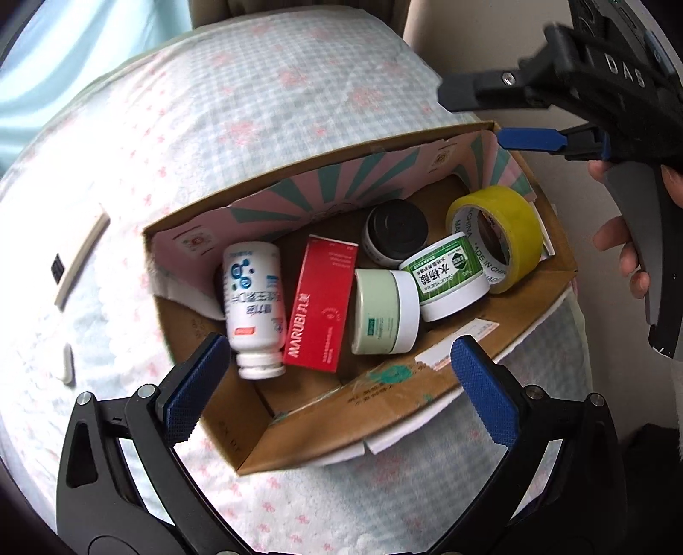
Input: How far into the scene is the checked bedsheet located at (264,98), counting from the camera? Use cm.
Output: approx. 29.1 cm
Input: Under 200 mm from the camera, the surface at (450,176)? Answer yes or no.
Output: no
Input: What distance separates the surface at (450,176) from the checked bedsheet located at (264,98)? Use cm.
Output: approx. 25.9 cm
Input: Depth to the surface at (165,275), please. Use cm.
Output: approx. 14.8 cm
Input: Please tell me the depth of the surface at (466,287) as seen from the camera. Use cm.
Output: approx. 18.9 cm
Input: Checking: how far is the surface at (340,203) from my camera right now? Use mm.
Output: approx. 231 mm
